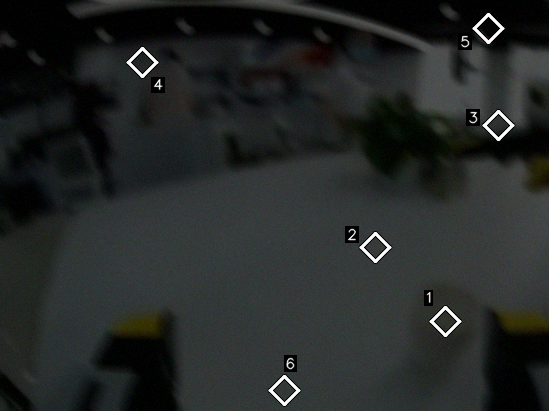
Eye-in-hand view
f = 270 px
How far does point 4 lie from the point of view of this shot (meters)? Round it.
About 4.1 meters.
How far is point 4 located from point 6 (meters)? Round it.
About 5.4 meters.
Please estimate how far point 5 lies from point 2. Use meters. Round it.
About 5.1 meters.
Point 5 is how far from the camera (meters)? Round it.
About 2.8 meters.
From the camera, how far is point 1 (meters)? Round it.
About 0.2 meters.
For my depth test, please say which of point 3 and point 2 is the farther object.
Point 3.
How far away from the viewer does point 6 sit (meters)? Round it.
About 0.3 meters.
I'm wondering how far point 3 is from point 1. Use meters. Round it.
About 5.9 meters.
